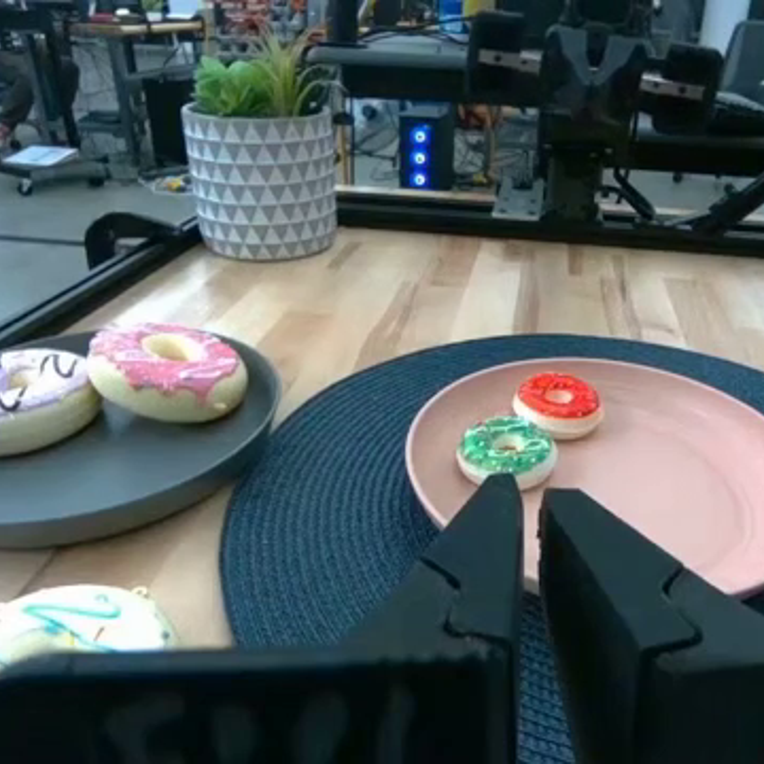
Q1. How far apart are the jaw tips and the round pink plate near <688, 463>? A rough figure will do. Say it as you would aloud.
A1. Twenty-eight centimetres

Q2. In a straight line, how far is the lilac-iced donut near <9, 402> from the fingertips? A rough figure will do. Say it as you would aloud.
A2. Thirty-six centimetres

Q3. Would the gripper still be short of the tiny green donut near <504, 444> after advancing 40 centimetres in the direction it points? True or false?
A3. False

